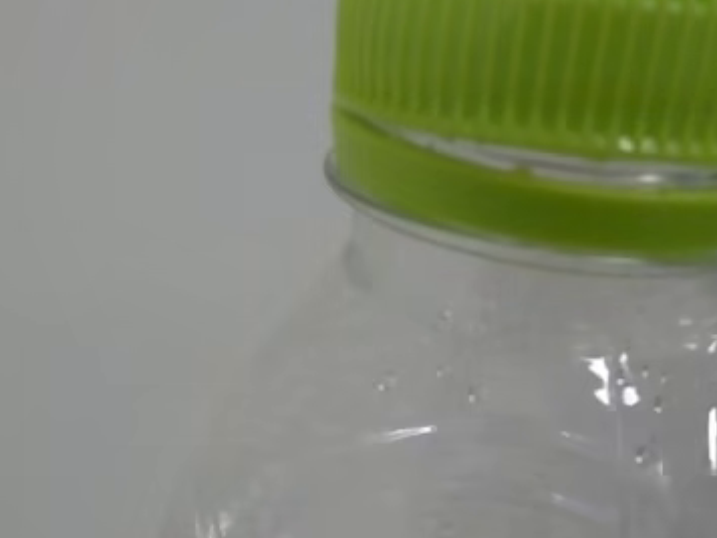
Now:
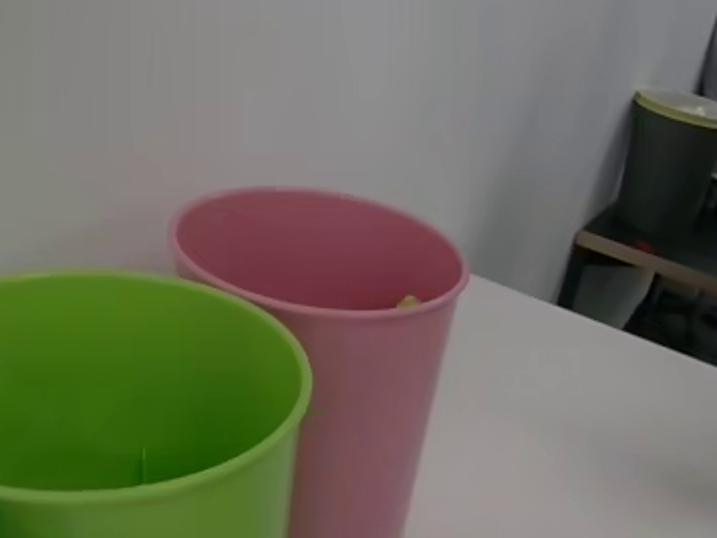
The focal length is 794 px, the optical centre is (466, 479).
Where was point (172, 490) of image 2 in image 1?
out of view
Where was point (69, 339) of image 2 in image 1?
out of view
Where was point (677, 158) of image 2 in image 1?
out of view
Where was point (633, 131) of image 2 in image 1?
out of view
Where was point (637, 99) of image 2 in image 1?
out of view
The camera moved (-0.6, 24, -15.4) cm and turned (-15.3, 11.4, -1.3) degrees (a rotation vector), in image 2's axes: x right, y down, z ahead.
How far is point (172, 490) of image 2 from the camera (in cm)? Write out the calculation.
Match in image 1: out of view, so can't triangulate
Depth by eye ≈ 26.4 cm
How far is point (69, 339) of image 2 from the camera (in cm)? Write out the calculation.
Match in image 1: out of view, so can't triangulate
Depth by eye ≈ 37.1 cm
